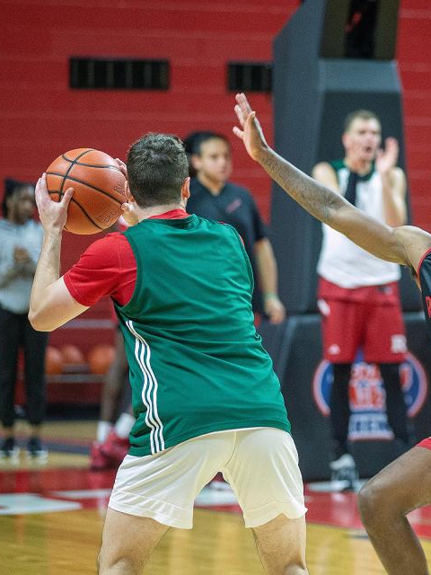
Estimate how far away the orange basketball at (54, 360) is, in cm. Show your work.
Opposite edges: (54, 346), (53, 375)
True span ≈ 27.4 cm
Apparent span = √((54 − 53)² + (375 − 346)²) = 29 px
Focal length ≈ 2400 px
Distance = focal length × true span / apparent span = 2400 × 27.4 / 29 = 2267.6 cm
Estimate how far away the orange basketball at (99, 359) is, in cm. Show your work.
Opposite edges: (100, 344), (100, 374)
True span ≈ 29.5 cm
Apparent span = 374 − 344 = 30 px
Distance = focal length × true span / apparent span = 2400 × 29.5 / 30 = 2360.0 cm
